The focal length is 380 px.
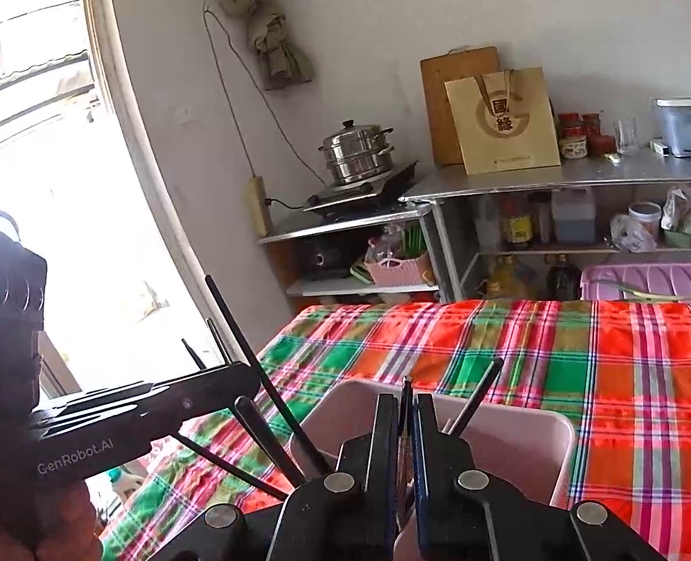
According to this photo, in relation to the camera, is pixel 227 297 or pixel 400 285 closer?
pixel 400 285

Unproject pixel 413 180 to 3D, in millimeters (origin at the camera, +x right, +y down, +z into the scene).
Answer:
(268, -410, 1490)

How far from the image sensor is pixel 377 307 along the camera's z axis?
607 mm

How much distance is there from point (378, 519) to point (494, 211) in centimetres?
139.2

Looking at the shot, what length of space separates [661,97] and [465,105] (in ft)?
2.42

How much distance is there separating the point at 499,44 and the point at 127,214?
158.6cm

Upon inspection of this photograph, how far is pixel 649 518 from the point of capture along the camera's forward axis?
166 millimetres

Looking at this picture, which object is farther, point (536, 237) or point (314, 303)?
point (314, 303)

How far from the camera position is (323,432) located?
22.3 centimetres

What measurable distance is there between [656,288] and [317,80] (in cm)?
158.2

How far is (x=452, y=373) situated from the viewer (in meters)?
0.41

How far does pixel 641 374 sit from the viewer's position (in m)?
0.29

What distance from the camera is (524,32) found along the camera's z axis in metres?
1.04

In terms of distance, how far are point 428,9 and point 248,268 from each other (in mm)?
1246

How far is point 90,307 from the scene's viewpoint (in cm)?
280.1

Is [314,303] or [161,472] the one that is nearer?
[161,472]

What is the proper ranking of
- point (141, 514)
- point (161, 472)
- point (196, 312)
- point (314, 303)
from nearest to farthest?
point (141, 514)
point (161, 472)
point (196, 312)
point (314, 303)

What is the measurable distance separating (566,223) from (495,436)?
4.111 feet

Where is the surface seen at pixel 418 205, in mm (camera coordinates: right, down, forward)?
(216, -228, 1116)

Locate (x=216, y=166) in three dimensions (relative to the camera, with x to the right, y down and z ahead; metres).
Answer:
(-0.500, -0.434, 1.349)

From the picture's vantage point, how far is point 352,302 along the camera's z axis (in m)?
1.64

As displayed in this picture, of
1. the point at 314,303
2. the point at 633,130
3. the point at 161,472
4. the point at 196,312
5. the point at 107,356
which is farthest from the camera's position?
the point at 107,356

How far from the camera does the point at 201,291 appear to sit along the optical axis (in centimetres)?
140.3
